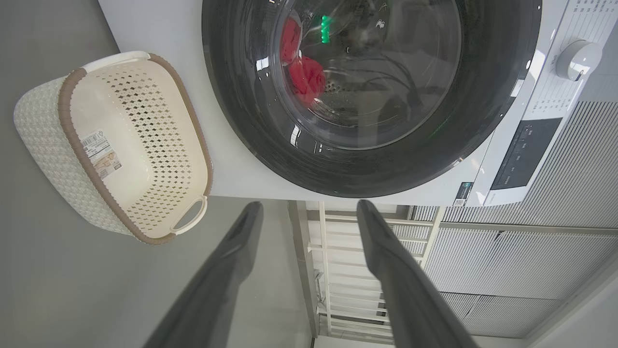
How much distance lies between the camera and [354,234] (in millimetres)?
1739

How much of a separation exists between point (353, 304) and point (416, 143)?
2.170m

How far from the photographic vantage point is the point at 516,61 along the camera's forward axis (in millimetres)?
309

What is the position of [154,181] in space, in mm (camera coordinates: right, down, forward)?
(-352, -10, 529)

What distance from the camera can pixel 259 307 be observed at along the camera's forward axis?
1200 mm

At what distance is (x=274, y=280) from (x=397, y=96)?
1269 millimetres

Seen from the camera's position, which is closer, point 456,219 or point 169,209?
point 169,209

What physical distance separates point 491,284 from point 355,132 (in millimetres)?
2157

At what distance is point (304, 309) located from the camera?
2082mm

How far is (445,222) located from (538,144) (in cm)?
131.1

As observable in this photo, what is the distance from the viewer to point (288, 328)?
1.646m

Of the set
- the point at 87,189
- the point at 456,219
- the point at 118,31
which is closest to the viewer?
the point at 87,189

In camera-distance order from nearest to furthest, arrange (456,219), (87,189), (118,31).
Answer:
(87,189) → (118,31) → (456,219)

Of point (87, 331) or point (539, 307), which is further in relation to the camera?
point (539, 307)

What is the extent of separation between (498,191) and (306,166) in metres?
0.403

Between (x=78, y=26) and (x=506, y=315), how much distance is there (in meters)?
3.126

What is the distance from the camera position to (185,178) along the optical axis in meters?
0.531

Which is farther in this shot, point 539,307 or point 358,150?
point 539,307

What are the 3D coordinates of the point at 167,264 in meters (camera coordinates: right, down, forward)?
(-0.363, 0.201, 0.596)

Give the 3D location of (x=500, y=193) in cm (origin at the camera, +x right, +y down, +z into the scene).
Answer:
(39.9, 1.5, 48.3)

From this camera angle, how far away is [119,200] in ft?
1.509

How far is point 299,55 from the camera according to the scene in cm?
46.0

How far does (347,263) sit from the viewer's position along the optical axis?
74.66 inches
